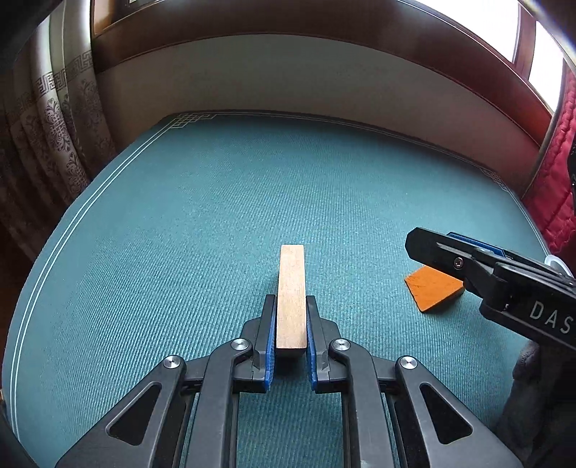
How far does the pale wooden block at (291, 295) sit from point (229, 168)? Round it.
approximately 17 cm
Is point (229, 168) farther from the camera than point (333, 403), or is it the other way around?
point (229, 168)
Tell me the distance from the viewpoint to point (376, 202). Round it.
approximately 20 cm
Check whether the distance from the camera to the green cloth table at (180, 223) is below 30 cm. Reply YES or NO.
YES
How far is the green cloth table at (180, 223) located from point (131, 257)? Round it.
approximately 5 cm
